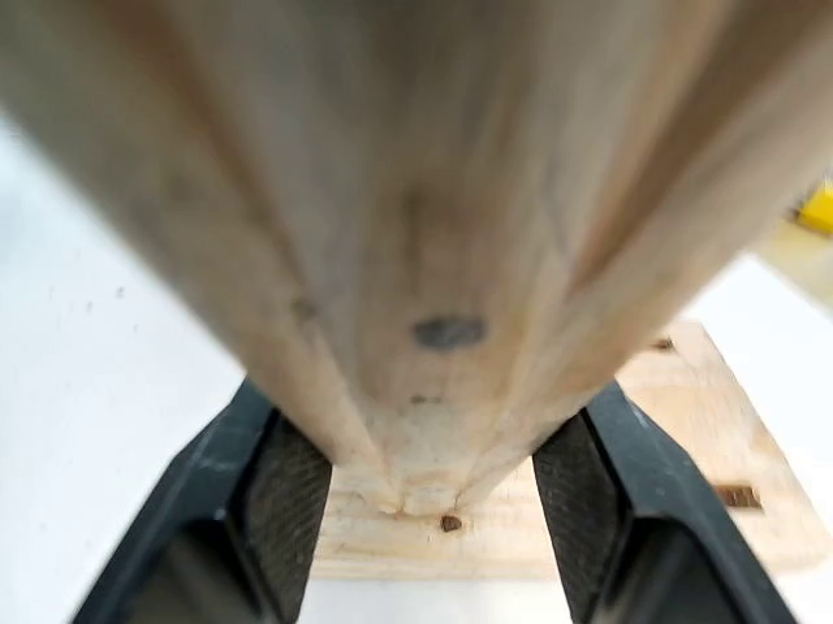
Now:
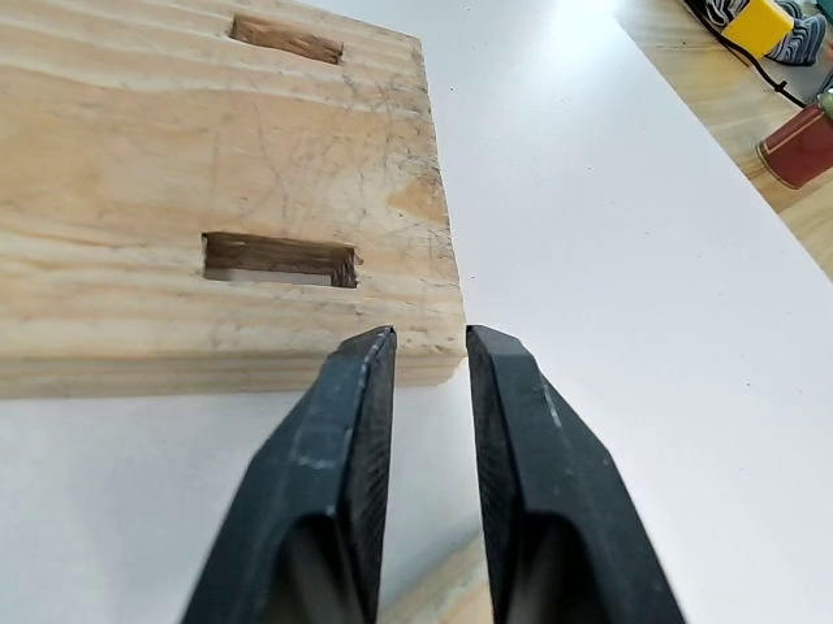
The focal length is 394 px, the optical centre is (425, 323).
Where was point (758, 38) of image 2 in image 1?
out of view
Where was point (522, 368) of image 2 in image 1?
on the gripper
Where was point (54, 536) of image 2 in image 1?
out of view
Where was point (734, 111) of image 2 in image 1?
out of view
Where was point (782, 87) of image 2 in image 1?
out of view
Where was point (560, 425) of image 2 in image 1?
on the gripper
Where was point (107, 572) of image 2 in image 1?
out of view
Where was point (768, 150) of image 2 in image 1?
out of view
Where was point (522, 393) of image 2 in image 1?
on the gripper
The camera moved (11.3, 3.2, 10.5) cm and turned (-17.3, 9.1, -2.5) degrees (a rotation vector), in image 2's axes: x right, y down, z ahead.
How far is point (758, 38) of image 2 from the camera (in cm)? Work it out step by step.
In image 1: out of view, so can't triangulate
Depth ≈ 42.2 cm
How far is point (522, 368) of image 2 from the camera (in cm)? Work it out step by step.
In image 1: it moves with the camera, so can't triangulate
Depth ≈ 7.4 cm
